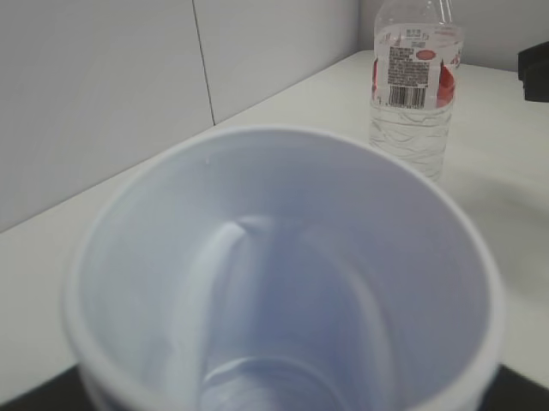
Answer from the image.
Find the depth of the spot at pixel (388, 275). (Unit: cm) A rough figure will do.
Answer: 10 cm, roughly.
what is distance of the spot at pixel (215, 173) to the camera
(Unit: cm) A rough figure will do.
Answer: Approximately 11 cm.
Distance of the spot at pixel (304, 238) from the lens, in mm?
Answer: The depth is 122 mm.
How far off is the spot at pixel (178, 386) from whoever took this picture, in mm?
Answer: Somewhere near 90 mm.
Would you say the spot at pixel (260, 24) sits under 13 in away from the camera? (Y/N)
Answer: N
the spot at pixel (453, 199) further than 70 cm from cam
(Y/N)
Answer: N
